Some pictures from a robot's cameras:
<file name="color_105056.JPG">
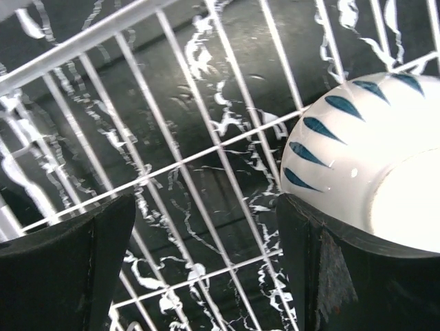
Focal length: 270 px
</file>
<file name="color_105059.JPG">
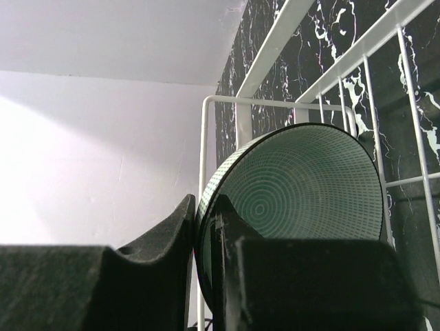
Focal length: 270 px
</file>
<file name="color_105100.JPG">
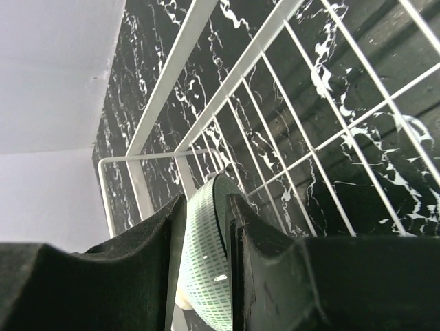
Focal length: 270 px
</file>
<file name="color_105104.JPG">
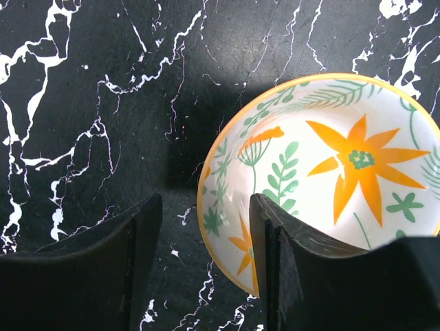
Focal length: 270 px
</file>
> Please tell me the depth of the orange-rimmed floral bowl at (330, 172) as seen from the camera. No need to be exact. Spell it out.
One hundred sixty-nine millimetres.
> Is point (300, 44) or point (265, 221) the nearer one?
Point (265, 221).
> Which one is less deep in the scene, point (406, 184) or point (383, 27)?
Point (406, 184).
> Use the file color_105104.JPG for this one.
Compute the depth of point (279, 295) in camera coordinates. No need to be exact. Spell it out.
Eighty-five millimetres.
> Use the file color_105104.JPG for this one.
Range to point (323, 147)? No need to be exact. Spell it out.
One hundred sixty-five millimetres.
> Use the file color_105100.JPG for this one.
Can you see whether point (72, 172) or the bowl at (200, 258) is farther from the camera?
Point (72, 172).
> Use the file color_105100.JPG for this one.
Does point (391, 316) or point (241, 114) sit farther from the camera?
Point (241, 114).
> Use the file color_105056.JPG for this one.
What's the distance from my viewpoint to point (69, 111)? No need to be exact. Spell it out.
Two hundred eleven millimetres.
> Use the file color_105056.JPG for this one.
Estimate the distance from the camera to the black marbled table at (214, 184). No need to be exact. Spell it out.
Two hundred twenty-two millimetres.
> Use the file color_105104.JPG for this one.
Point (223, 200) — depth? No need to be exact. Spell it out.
One hundred forty-nine millimetres.
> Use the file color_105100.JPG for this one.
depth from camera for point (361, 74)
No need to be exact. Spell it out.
One hundred eighty-six millimetres.
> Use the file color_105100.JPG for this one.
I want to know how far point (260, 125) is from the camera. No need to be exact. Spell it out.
Two hundred seventy-one millimetres.
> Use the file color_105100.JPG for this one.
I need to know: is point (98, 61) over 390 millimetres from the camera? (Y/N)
Y.
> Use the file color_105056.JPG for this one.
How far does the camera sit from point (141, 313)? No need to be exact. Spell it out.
Two hundred sixty-seven millimetres.
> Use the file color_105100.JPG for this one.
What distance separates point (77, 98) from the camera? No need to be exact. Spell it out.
Seven hundred fifty millimetres.
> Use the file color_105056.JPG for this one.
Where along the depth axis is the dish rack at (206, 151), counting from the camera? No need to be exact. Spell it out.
Two hundred fourteen millimetres.
